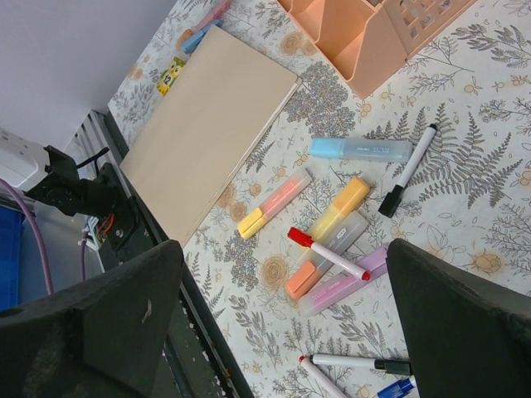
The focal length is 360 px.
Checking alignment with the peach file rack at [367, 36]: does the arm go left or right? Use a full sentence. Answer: To bring the tool in line with the peach file rack at [367, 36], nudge it right.
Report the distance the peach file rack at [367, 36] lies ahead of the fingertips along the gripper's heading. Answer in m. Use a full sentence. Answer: The forward offset of the peach file rack at [367, 36] from the gripper's fingertips along the approach axis is 0.272 metres.
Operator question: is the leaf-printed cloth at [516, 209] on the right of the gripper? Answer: yes
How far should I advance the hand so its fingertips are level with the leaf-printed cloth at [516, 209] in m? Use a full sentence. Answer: Measured along the approach axis, the fingertips are short of the leaf-printed cloth at [516, 209] by 0.112 metres.
